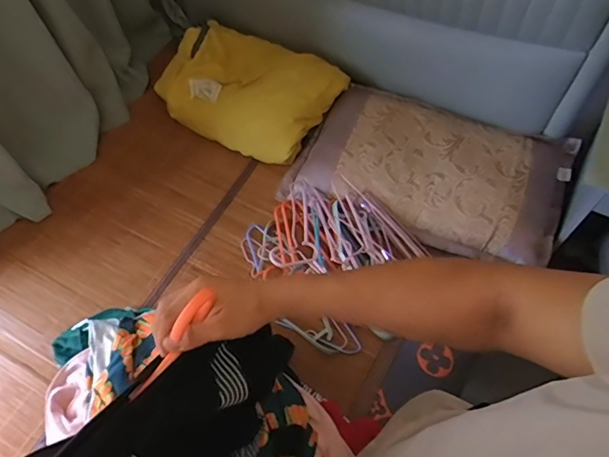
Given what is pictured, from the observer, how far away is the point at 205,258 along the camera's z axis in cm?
128.1

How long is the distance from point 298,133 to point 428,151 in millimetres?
365

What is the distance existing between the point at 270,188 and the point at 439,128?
506 mm

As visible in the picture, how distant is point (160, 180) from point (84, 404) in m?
0.676

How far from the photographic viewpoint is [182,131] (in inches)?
57.44

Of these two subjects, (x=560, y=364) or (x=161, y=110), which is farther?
(x=161, y=110)

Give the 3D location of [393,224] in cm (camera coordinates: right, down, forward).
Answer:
(23.4, -1.0, 127.3)

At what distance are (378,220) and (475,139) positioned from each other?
0.376 m

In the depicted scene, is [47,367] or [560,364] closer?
[560,364]

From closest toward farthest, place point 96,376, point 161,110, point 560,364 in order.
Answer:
point 560,364 < point 96,376 < point 161,110

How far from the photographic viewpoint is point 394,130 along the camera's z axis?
137.2 centimetres

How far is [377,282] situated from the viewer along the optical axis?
0.496 m

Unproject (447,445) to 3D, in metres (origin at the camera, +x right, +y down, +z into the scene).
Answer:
(0.130, 0.196, 0.438)

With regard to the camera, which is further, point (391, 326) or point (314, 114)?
point (314, 114)

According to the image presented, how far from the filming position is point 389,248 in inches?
48.95

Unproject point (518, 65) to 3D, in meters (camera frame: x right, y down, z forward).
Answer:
(0.591, -0.449, 1.332)

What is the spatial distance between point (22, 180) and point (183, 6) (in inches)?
33.28

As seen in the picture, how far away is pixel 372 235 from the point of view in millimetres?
1255

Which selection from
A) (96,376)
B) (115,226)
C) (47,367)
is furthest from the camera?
(115,226)

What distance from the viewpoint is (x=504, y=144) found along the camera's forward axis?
134.9 centimetres

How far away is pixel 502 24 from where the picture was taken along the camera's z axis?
3.938 ft

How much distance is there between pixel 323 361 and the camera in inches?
43.44

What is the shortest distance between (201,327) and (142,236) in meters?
0.866
